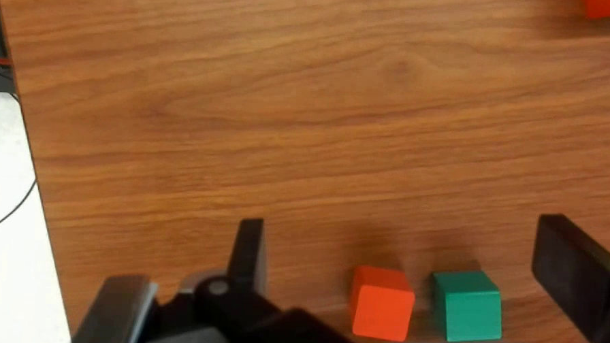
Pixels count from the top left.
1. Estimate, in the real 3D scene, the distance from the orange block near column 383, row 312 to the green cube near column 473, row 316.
Estimated: 49 millimeters.
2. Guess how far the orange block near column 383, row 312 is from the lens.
263 millimeters or so.
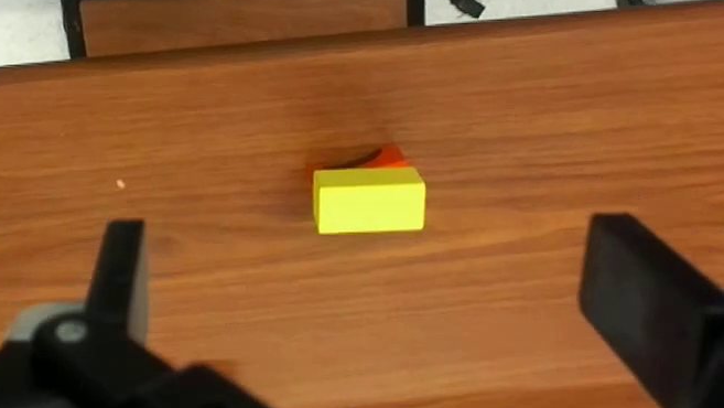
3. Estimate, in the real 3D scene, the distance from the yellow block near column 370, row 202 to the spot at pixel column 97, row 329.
Estimated: 361 millimeters.
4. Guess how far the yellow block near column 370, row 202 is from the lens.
470 millimeters or so.
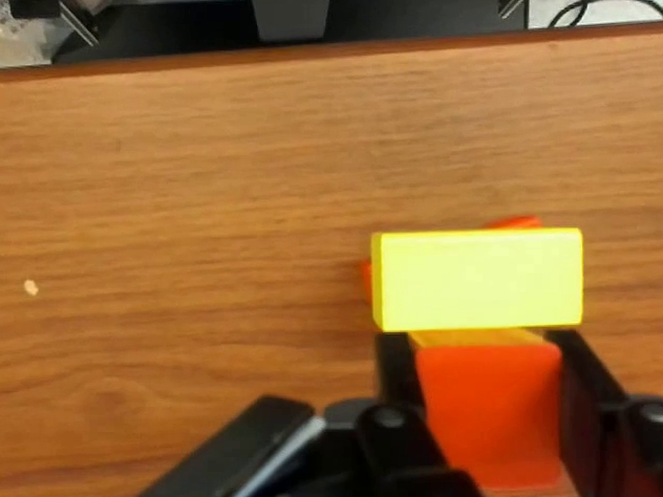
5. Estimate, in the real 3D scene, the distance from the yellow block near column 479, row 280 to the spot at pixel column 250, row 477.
Estimated: 94 millimeters.
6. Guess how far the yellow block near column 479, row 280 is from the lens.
184 millimeters or so.
